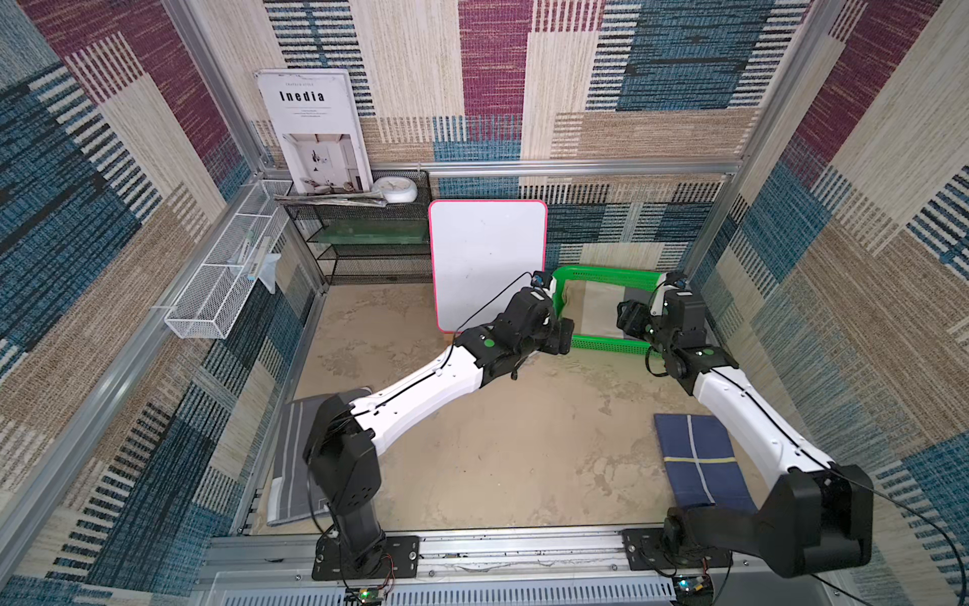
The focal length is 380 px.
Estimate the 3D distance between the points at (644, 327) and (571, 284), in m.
0.40
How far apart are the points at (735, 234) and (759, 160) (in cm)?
18.5
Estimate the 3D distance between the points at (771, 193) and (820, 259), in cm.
21.5
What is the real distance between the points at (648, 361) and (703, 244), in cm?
59.7
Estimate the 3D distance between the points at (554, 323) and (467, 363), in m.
0.22
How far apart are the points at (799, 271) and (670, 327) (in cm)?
40.1
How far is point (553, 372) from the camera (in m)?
1.02
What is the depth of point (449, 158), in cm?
95.5
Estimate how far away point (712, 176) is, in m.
1.01
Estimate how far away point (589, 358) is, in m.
1.03
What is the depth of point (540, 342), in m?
0.68
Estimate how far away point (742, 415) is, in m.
0.50
